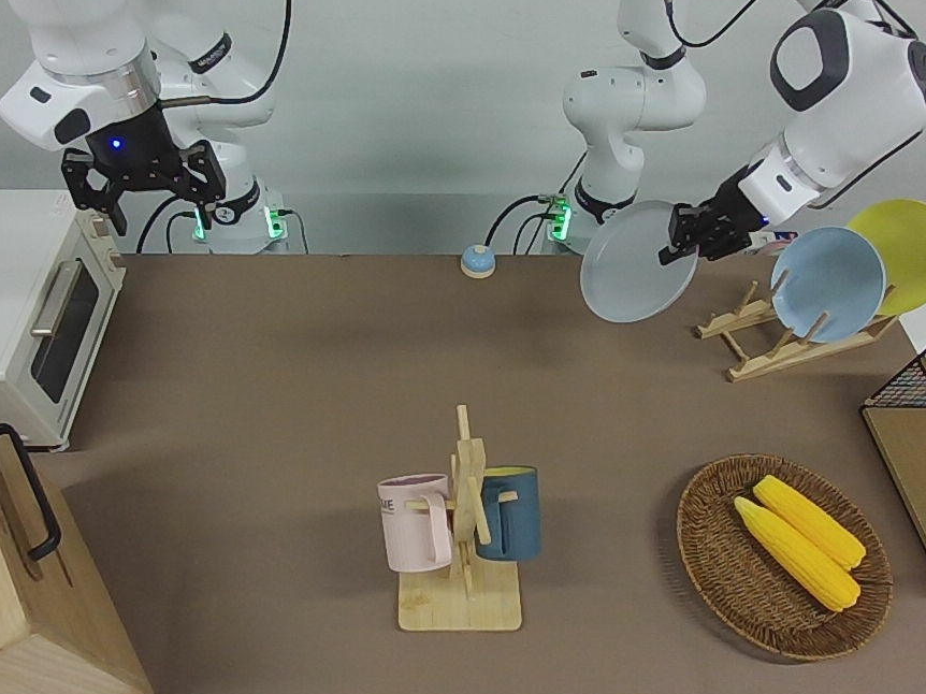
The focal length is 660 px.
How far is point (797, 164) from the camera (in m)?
0.723
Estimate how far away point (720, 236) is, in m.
0.859
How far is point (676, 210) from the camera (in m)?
0.843
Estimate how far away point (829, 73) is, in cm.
68.0
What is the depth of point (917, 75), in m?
0.629
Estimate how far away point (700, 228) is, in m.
0.851
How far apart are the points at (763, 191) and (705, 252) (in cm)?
18.2
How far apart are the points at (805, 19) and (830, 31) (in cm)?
4.0
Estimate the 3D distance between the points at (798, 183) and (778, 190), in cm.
3.0
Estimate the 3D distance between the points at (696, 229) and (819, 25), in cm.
25.0
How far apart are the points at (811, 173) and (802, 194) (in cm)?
2.4
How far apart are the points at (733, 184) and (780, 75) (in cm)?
12.4
